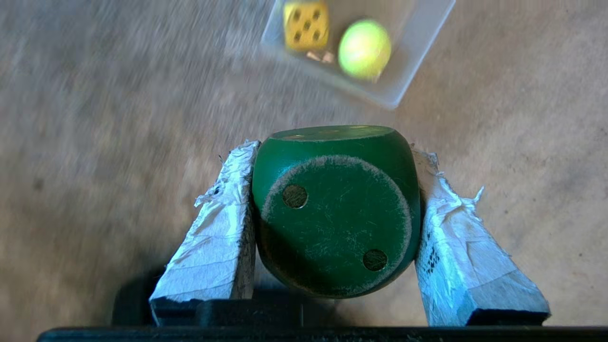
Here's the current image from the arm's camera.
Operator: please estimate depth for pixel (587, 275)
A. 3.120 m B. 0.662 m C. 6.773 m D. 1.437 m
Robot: B
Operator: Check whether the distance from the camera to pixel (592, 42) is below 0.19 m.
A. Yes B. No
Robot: B
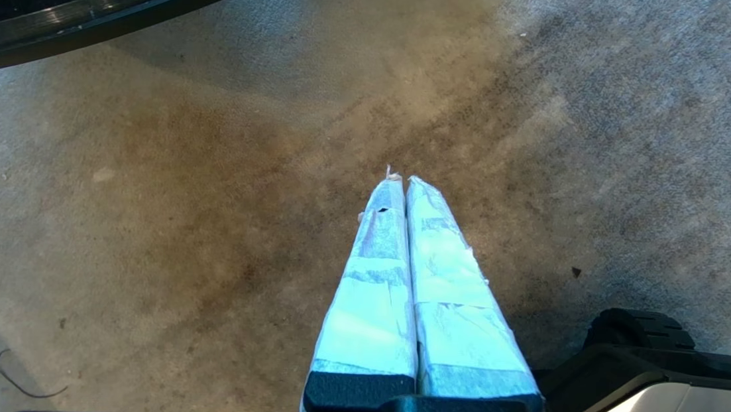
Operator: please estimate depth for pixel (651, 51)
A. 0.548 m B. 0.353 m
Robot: A
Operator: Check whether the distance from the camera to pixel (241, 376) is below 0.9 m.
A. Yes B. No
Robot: A
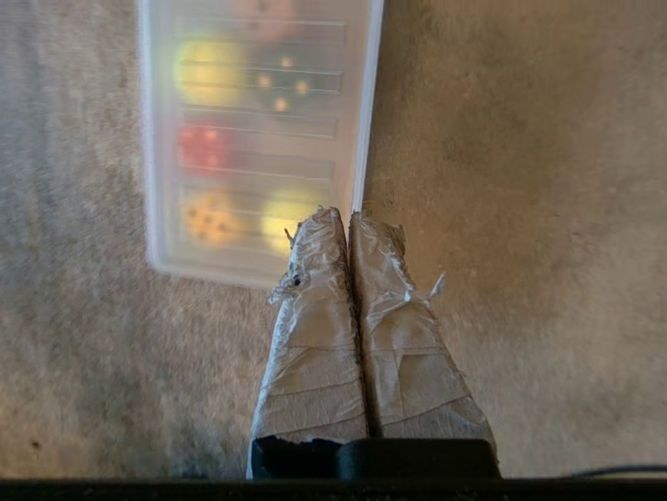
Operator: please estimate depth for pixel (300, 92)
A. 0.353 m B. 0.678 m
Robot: A
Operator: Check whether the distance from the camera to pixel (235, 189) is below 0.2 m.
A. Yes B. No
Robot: B
